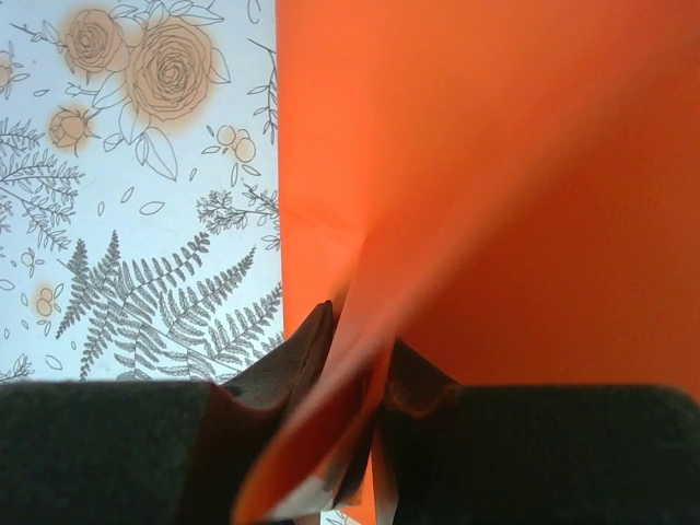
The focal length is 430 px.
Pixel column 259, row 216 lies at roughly 0.17 meters from the camera.
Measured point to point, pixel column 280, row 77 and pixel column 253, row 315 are 0.10 meters apart.
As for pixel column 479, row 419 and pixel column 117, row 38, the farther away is pixel column 117, row 38.
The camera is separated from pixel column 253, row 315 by 0.18 meters.
